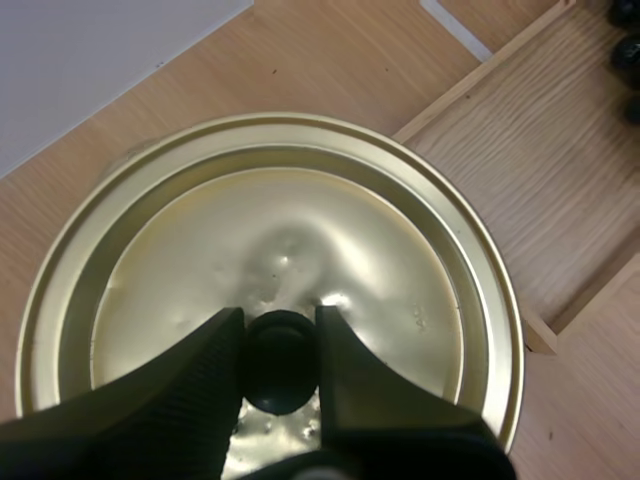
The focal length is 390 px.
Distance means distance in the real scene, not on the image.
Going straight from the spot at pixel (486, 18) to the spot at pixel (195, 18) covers 8.6 in.
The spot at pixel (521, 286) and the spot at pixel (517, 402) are 4.1 in apart.
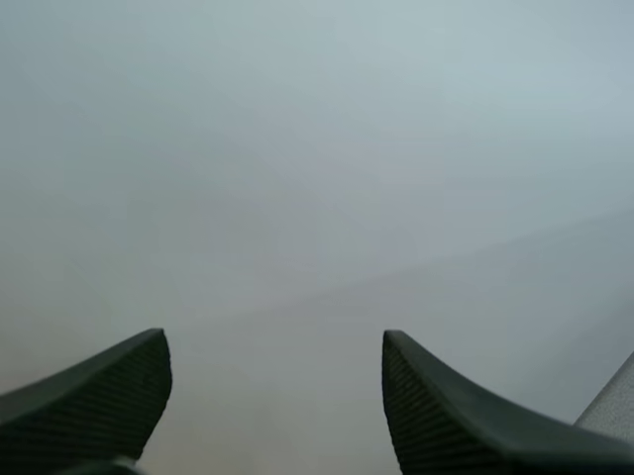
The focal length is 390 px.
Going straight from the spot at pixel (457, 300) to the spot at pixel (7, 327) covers 20.0 in.
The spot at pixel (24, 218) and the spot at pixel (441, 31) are 16.9 in apart.
